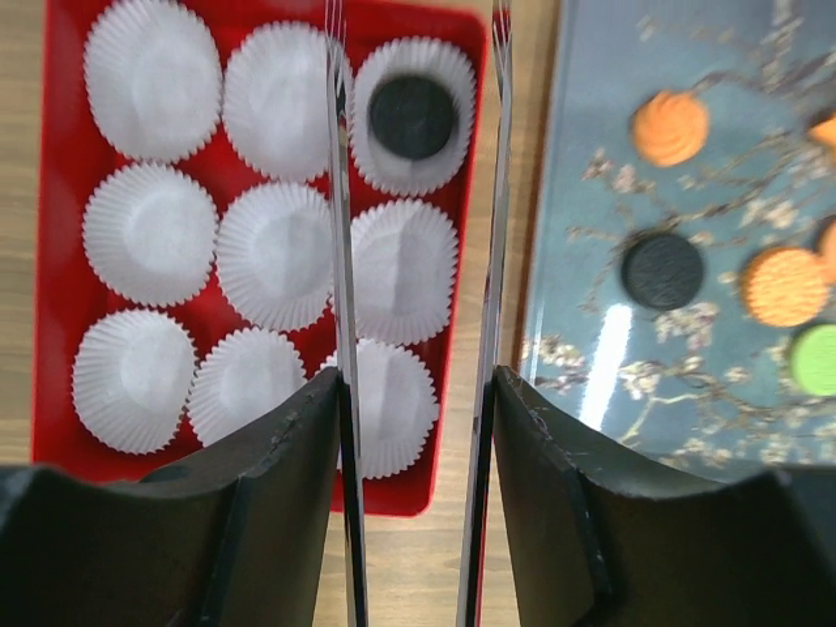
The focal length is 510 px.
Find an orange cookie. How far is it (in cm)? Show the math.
Position in the image: (785, 288)
Opposite edges: (774, 248), (793, 326)
Size in pixels = √((793 - 774)² + (326 - 248)²) = 80 px
True size ≈ 4.8 cm
Distance = focal length × true size / size in pixels = 510 × 4.8 / 80 = 30.6 cm
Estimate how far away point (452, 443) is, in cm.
31.9
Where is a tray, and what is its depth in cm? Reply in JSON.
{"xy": [689, 384], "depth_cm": 31.5}
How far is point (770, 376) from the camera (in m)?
0.316
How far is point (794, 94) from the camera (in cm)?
29.5
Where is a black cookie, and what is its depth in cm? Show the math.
Position in the image: (413, 116)
Opposite edges: (375, 91), (448, 140)
Size in pixels = √((448 - 375)² + (140 - 91)²) = 88 px
True size ≈ 4.8 cm
Distance = focal length × true size / size in pixels = 510 × 4.8 / 88 = 27.8 cm
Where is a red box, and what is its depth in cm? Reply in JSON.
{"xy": [76, 157], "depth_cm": 25.3}
